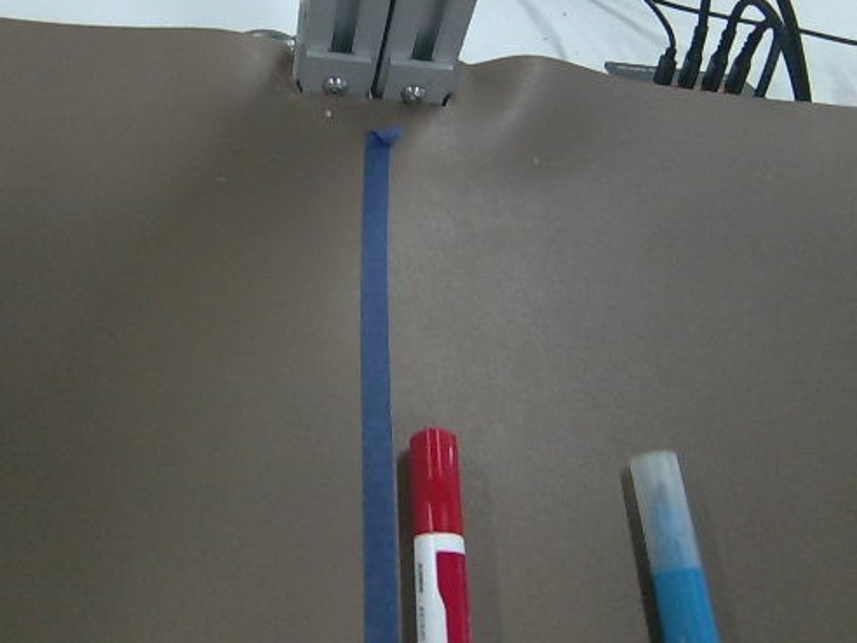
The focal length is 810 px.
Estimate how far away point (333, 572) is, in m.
0.24
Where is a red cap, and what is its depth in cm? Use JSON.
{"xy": [434, 455], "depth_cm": 25.5}
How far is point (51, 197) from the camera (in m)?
0.30
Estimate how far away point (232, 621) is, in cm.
22.7
